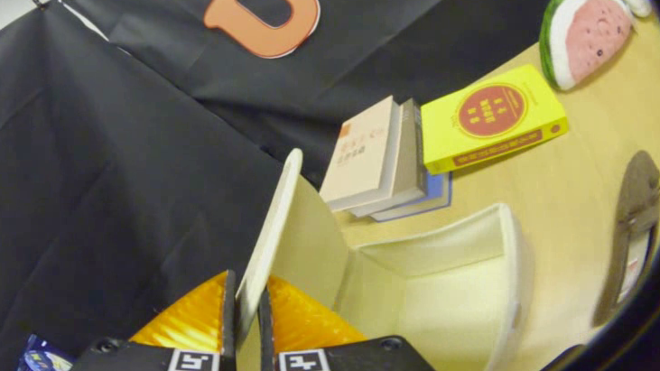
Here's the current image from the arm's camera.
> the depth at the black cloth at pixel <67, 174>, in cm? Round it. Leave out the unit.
63
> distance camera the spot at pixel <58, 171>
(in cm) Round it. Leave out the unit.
61
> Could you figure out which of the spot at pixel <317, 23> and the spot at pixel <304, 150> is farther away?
spot at pixel <304, 150>
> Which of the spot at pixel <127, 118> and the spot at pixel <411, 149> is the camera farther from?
spot at pixel <127, 118>
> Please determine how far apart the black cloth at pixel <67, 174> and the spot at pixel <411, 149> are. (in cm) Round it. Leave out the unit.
97
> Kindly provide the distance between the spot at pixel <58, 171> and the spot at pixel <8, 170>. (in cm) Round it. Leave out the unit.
20
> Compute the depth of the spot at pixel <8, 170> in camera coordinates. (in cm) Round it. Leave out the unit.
48
